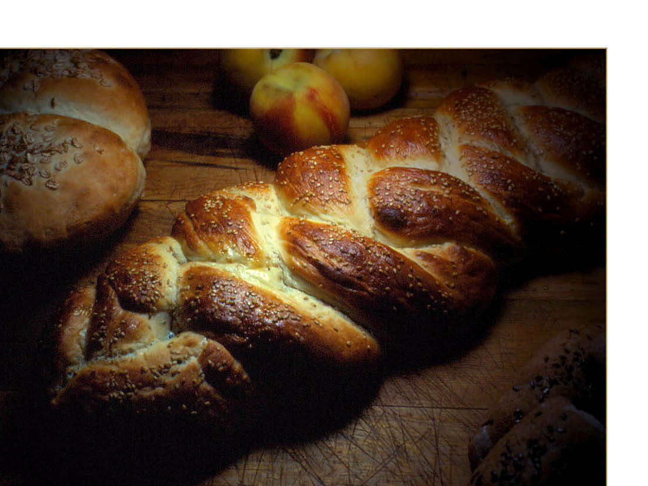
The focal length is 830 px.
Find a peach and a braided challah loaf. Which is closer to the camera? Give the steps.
Peach: pixel (298, 109), depth ≈ 53.9 cm
Braided challah loaf: pixel (338, 254), depth ≈ 47.4 cm
Depths: 47.4 < 53.9
Answer: braided challah loaf
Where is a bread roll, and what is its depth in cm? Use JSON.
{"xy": [36, 182], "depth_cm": 50.9}
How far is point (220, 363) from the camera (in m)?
0.455
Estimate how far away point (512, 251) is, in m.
0.508
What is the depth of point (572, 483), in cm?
46.1
